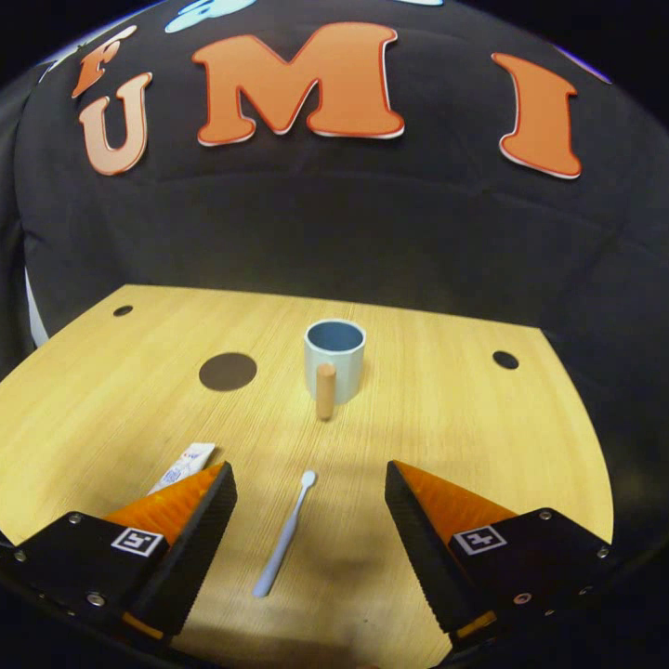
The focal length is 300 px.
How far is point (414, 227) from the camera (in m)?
0.456
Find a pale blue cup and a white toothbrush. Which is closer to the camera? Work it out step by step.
Pale blue cup: pixel (334, 359), depth ≈ 32.9 cm
White toothbrush: pixel (285, 534), depth ≈ 22.1 cm
Comparison: 22.1 < 32.9
Closer to the camera: white toothbrush
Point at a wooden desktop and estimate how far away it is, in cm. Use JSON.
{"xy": [471, 427], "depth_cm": 32.7}
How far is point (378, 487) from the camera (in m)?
0.267
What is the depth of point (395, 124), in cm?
32.1
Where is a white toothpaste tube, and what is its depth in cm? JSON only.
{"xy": [183, 466], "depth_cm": 26.2}
